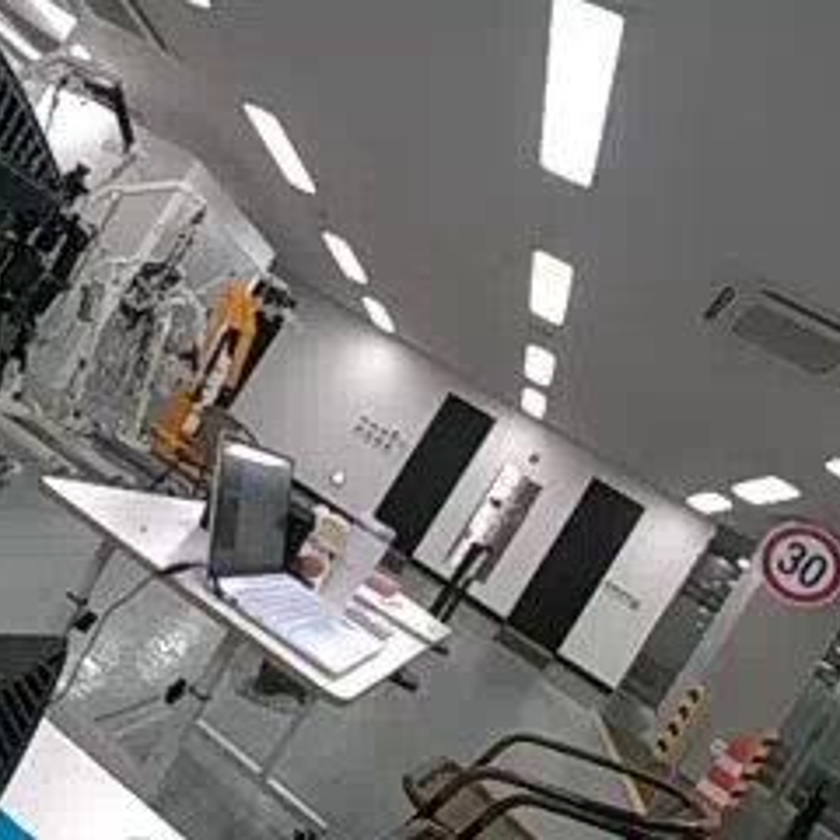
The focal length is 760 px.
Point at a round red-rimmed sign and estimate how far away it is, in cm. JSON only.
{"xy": [803, 554], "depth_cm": 428.7}
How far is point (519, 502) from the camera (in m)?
7.88
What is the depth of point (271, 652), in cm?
104.1
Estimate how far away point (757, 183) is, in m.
3.04
